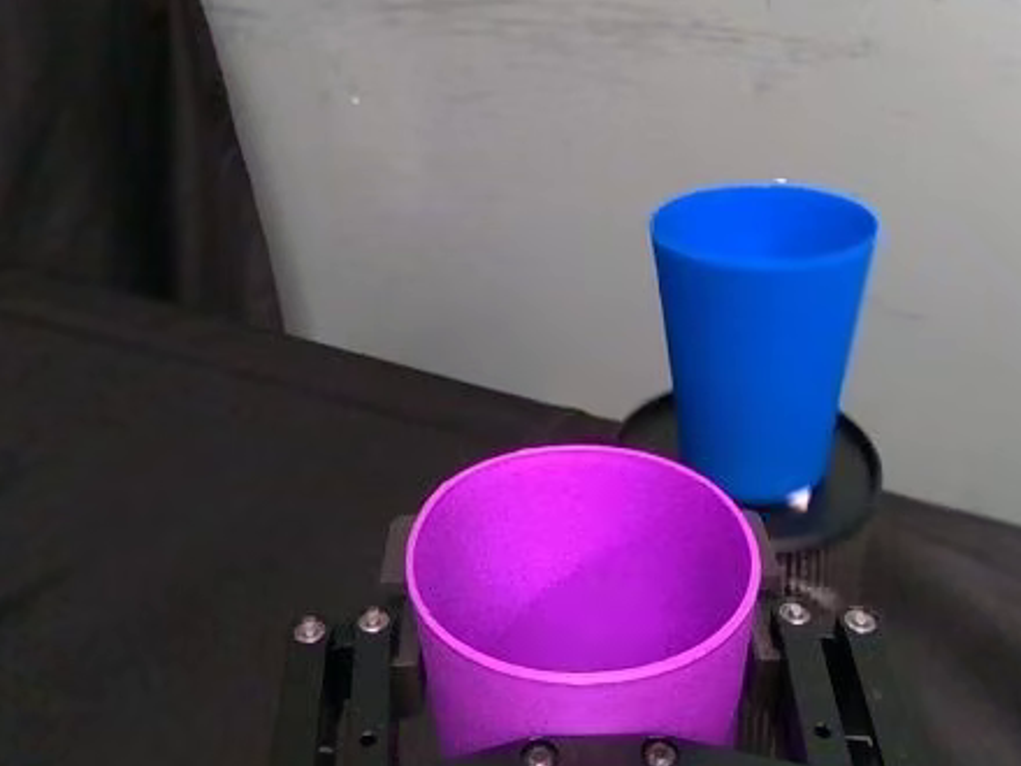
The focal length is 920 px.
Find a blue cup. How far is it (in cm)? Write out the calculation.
Position in the image: (759, 265)
Opposite edges: (665, 321), (846, 360)
Apparent size = √((846 - 665)² + (360 - 321)²) = 185 px
Real size ≈ 5.1 cm
Depth = focal length · real size / apparent size = 920 · 5.1 / 185 = 25.4 cm
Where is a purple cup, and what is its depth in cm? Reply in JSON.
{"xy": [581, 576], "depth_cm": 16.3}
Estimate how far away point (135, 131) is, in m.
0.876
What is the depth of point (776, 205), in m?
0.286
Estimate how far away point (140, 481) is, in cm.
46.4
